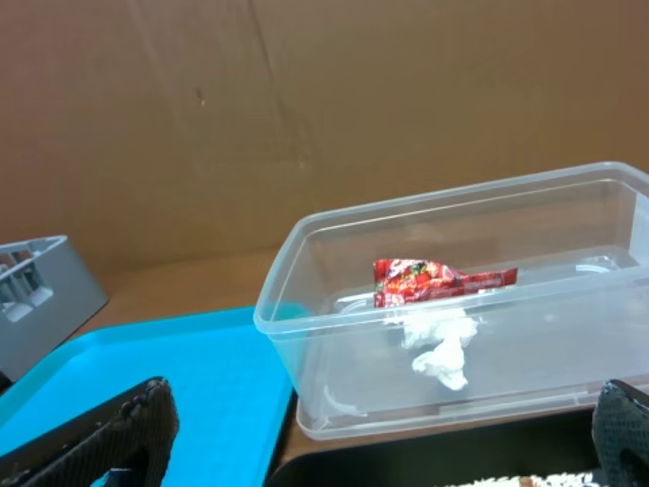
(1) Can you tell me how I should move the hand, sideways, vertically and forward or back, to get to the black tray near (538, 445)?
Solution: 9 cm to the right / 14 cm down / 11 cm forward
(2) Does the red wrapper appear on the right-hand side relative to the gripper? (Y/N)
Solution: Y
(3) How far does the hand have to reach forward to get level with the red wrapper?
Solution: 29 cm
